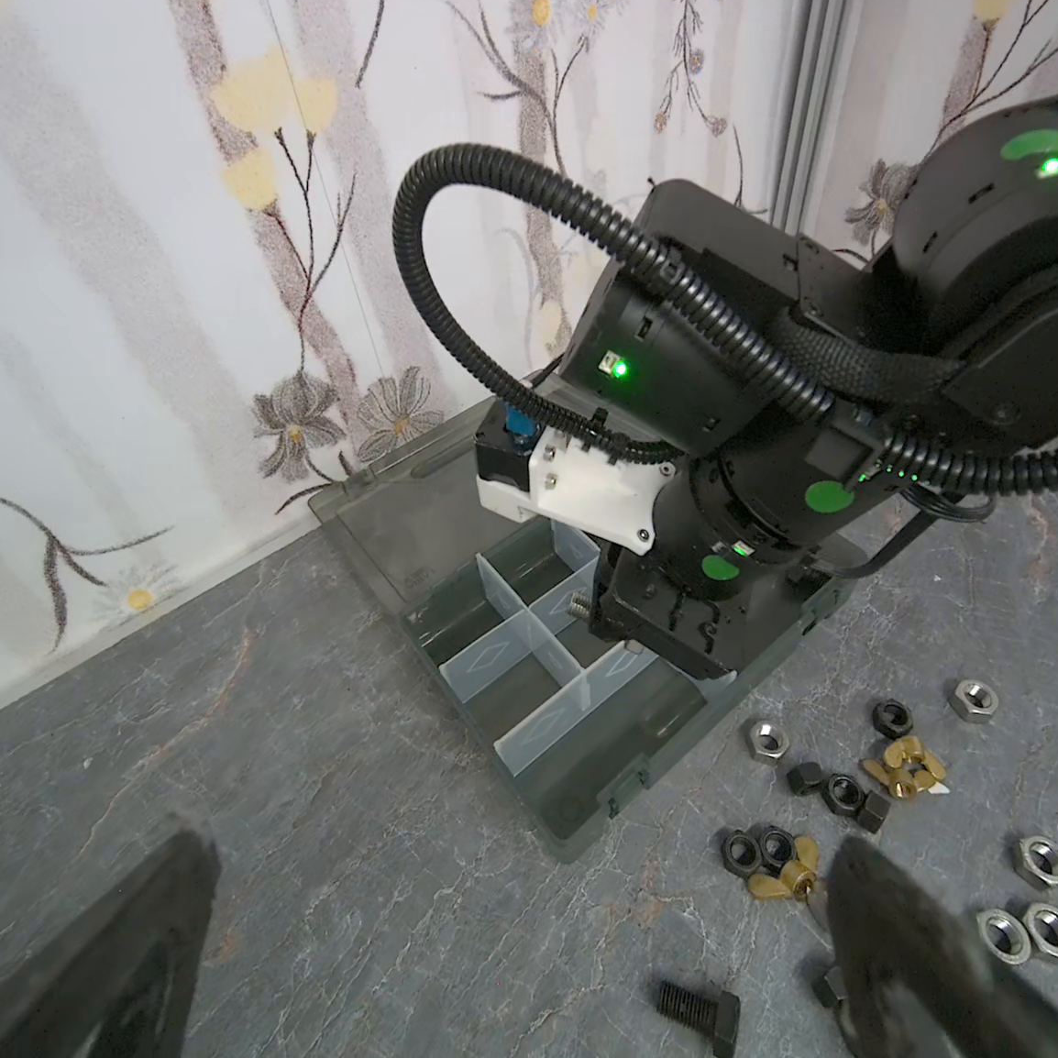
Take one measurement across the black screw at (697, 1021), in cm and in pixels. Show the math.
Real size ≈ 3.6 cm
Opposite edges: (665, 1016), (737, 1028)
Size in pixels = √((737 - 665)² + (1028 - 1016)²) = 73 px
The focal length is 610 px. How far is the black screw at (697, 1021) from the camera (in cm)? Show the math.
Distance = focal length · real size / size in pixels = 610 · 3.6 / 73 = 30.1 cm
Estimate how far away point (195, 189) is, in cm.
44.8
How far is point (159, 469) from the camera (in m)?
0.520
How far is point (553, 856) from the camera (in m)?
0.380
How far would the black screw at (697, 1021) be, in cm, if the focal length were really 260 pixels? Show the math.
Distance = focal length · real size / size in pixels = 260 · 3.6 / 73 = 12.8 cm
